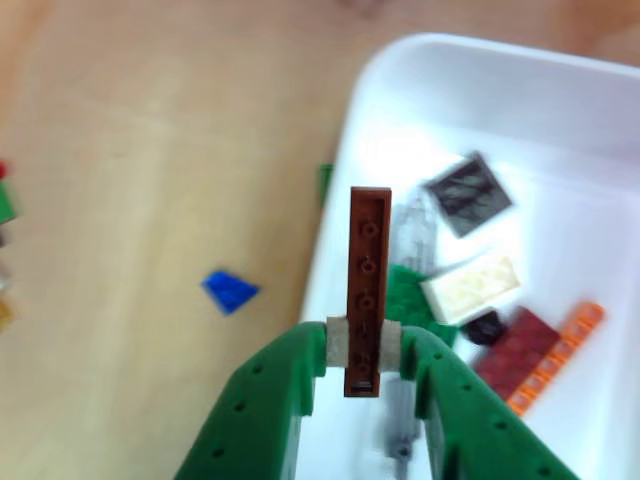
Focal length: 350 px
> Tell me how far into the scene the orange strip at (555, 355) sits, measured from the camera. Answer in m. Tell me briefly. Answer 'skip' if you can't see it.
It's about 0.234 meters away.
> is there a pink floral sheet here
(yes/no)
No.
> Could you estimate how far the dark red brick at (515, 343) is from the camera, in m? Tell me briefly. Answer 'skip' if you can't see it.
The camera is 0.233 meters from the dark red brick at (515, 343).
